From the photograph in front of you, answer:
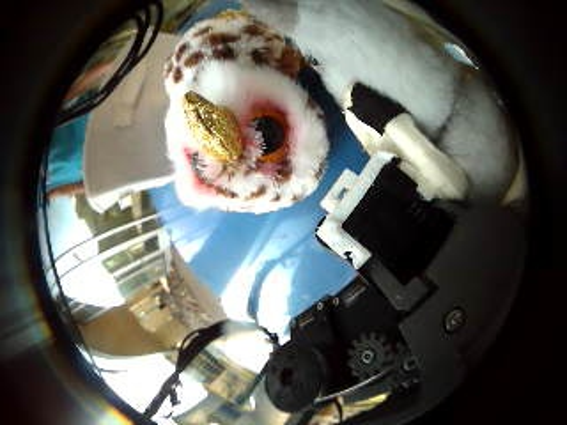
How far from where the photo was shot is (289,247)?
0.434 feet

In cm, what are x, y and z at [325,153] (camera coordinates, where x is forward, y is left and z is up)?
(6.7, -2.3, 3.0)

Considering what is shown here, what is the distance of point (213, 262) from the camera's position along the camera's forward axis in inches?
8.72

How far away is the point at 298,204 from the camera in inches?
4.51

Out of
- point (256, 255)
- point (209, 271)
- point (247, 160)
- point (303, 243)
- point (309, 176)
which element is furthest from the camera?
point (209, 271)

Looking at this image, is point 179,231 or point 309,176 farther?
point 179,231

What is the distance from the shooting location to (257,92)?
4.0cm

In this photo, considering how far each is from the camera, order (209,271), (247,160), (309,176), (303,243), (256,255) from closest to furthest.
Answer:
(247,160) < (309,176) < (303,243) < (256,255) < (209,271)

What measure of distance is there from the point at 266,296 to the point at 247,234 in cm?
10.6

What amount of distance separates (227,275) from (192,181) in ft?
0.662

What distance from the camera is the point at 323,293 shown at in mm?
130

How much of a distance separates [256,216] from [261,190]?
0.272 feet

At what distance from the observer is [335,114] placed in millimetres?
81

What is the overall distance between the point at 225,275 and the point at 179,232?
162mm

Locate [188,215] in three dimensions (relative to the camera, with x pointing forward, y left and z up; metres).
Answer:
(0.215, 0.171, -0.013)

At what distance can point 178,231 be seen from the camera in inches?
10.63

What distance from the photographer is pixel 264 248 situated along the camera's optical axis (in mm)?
149

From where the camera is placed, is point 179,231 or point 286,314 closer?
point 286,314

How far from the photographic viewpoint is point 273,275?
15.6 cm

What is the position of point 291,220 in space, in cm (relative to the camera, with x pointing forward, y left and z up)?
(12.3, -0.9, -1.1)

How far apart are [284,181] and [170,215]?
33.7 centimetres

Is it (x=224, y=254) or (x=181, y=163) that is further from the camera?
(x=224, y=254)

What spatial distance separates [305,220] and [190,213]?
0.679 feet
